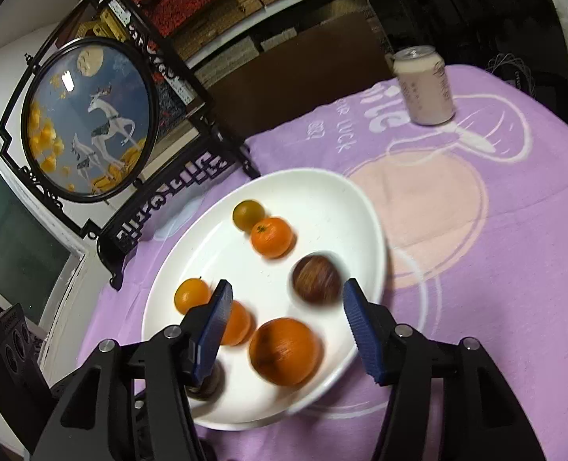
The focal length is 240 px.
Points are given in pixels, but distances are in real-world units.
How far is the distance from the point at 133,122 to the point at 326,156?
12.46 inches

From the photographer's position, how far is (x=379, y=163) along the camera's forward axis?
242 millimetres

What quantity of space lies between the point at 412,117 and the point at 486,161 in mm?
123

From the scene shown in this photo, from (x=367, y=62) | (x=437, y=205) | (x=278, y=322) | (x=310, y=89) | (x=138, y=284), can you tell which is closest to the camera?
(x=278, y=322)

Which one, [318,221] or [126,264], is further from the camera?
[126,264]

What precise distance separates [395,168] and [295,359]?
0.659 feet

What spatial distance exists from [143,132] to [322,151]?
29.6 centimetres

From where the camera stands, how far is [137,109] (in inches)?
12.09

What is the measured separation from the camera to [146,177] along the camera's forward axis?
1.24m

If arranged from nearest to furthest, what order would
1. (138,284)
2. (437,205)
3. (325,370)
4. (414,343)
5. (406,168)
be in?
1. (414,343)
2. (325,370)
3. (437,205)
4. (406,168)
5. (138,284)

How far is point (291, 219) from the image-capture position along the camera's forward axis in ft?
0.81

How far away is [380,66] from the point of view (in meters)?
0.72

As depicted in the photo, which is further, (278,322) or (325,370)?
(278,322)

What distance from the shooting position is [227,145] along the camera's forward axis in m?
0.36

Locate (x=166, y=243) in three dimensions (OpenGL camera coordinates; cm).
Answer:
(-21.4, -2.4, -40.8)

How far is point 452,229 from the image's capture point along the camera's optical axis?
150mm

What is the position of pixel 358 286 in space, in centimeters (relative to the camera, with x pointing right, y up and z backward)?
(3.5, -2.7, -11.0)

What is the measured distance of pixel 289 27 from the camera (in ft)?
2.43

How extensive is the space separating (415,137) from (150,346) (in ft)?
0.98

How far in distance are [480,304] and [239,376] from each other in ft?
0.59

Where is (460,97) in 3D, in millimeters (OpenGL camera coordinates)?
(241, 180, -228)

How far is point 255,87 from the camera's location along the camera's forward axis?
0.90 metres
